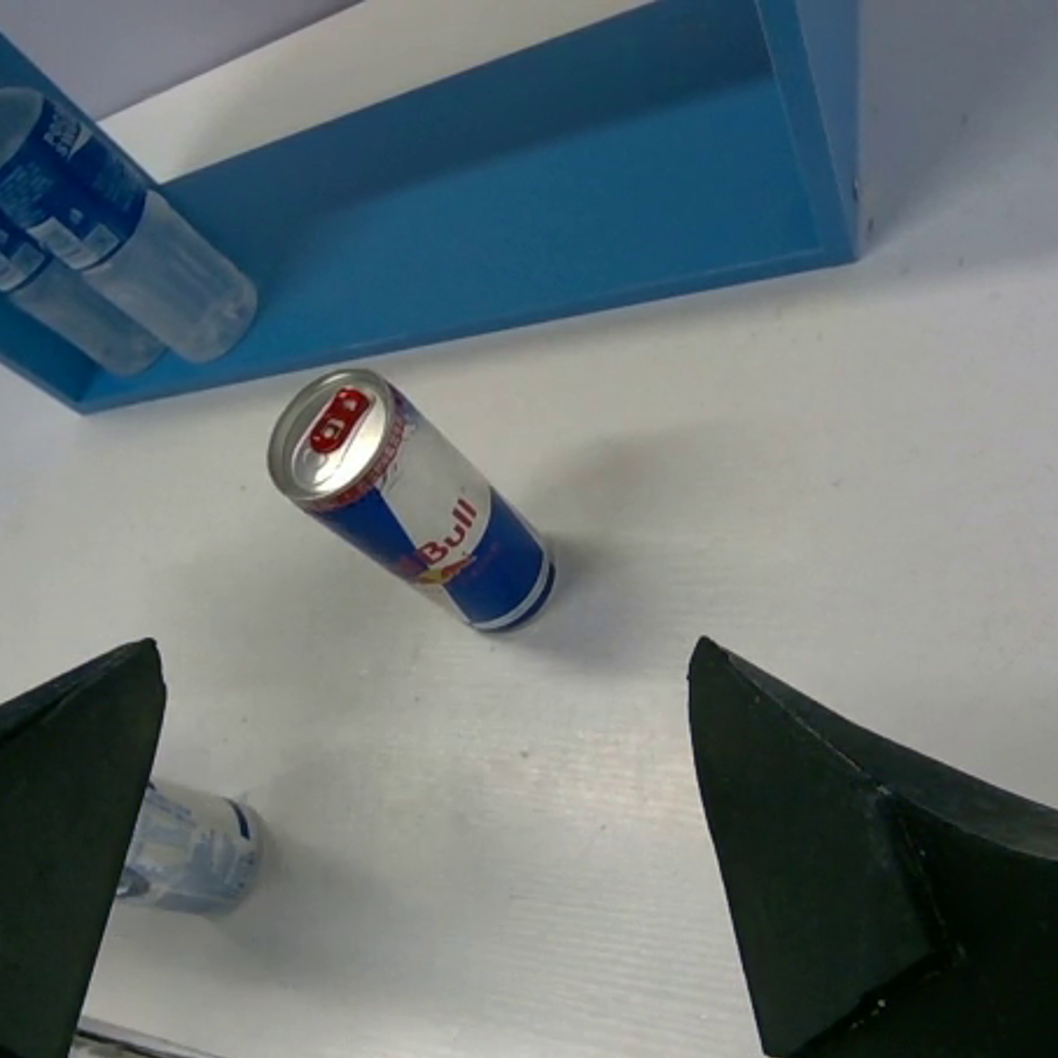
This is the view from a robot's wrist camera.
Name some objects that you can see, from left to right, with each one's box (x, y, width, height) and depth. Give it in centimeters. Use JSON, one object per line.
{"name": "blue shelf", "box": [79, 0, 773, 411], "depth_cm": 46.3}
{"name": "red bull can", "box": [269, 369, 287, 264], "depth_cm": 30.2}

